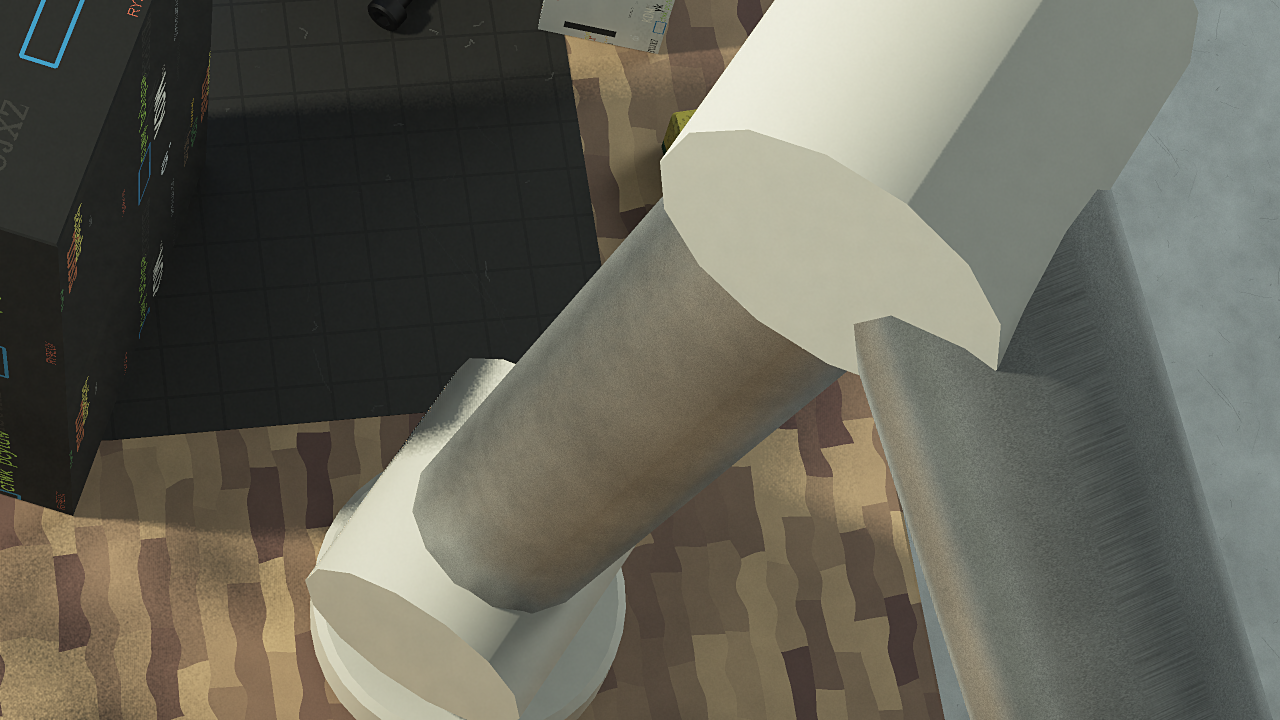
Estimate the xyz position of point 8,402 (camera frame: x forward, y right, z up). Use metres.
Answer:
(1.326, -0.267, -0.018)

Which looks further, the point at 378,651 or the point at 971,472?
the point at 378,651

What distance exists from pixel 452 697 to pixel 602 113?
34.4cm

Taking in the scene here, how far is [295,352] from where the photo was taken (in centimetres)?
148.3

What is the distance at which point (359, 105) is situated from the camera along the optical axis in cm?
153.8

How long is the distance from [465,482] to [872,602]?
0.317 m

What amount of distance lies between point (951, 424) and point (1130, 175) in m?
1.535

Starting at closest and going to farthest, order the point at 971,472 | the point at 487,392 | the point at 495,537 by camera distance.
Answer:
the point at 971,472 → the point at 495,537 → the point at 487,392

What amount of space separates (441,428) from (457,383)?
27 millimetres

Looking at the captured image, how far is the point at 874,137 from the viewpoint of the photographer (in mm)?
816

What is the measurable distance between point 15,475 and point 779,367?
54.0cm

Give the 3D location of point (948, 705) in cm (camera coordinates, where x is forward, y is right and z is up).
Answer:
(217.8, 21.4, -24.0)

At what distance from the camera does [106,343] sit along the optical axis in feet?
4.497

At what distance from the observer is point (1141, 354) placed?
2.856 feet

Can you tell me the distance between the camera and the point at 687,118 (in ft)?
4.995

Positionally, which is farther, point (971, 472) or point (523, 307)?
point (523, 307)

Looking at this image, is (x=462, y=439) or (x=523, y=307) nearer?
(x=462, y=439)

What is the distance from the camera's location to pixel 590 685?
4.610 ft

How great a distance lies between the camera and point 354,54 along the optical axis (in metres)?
1.549

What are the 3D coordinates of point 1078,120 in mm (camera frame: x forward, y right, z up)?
(843, 118, 64)

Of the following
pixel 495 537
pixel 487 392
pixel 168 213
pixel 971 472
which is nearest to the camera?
pixel 971 472

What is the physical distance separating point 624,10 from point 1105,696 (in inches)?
28.83

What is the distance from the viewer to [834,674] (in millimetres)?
1460
